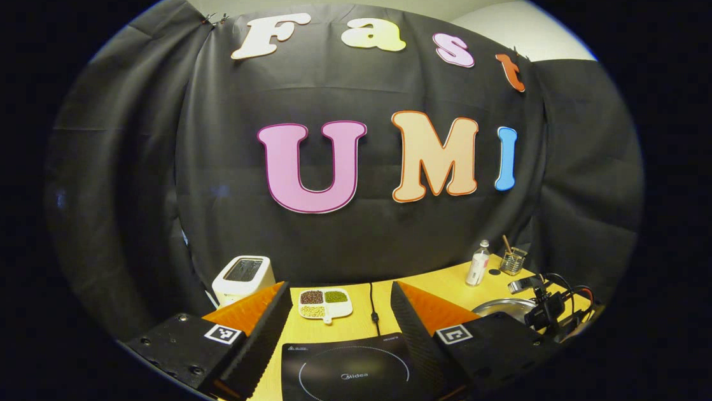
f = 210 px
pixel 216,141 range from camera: 49 centimetres
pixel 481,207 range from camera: 66 centimetres
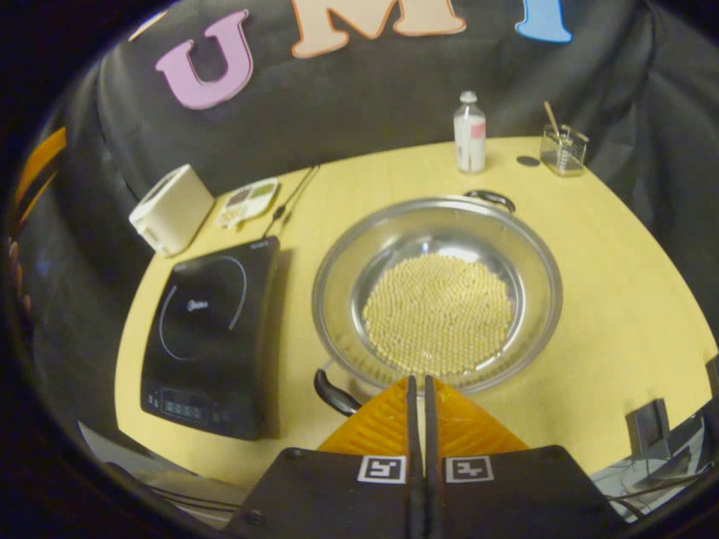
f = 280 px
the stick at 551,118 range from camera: 39 centimetres
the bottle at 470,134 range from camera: 42 centimetres
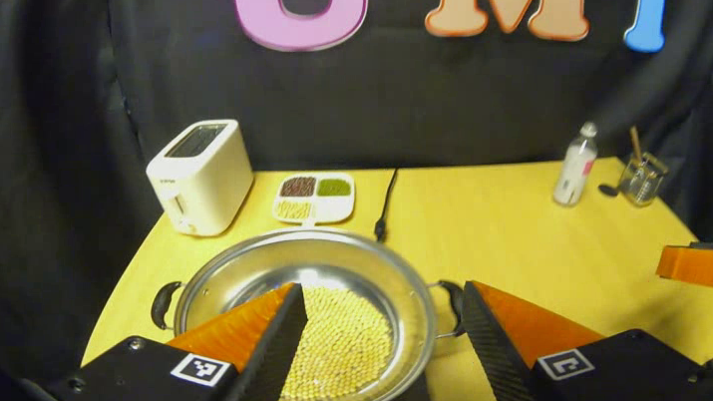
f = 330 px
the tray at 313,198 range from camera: 61 centimetres
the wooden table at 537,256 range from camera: 45 centimetres
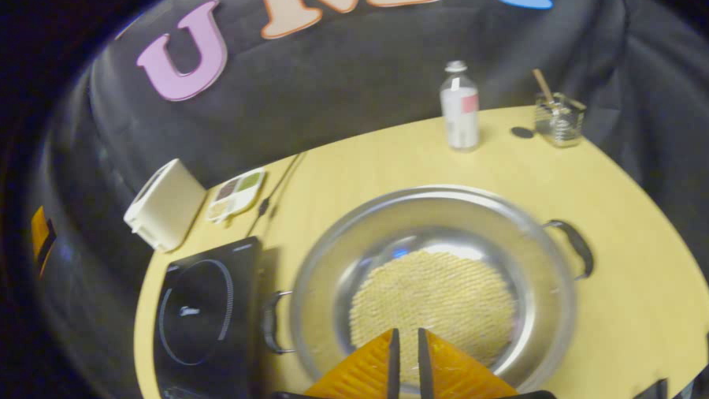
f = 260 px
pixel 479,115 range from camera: 54 centimetres
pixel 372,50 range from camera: 46 centimetres
